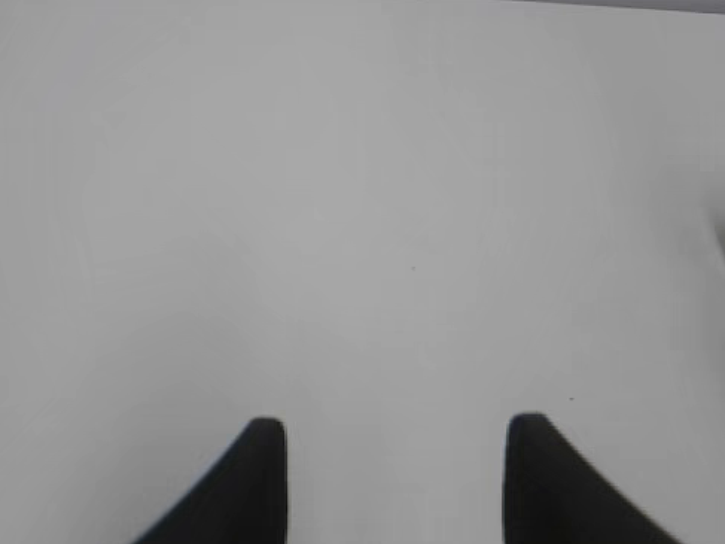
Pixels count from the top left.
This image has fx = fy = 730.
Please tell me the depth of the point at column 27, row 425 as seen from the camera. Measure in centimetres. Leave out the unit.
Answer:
37.3
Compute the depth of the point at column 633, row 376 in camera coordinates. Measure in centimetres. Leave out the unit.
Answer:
41.0
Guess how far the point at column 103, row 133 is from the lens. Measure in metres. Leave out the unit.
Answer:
0.521
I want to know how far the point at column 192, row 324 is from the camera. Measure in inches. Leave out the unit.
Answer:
16.5
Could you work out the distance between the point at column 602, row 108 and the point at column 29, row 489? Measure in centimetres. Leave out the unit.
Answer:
47.2
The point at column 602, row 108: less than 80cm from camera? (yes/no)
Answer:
Yes.
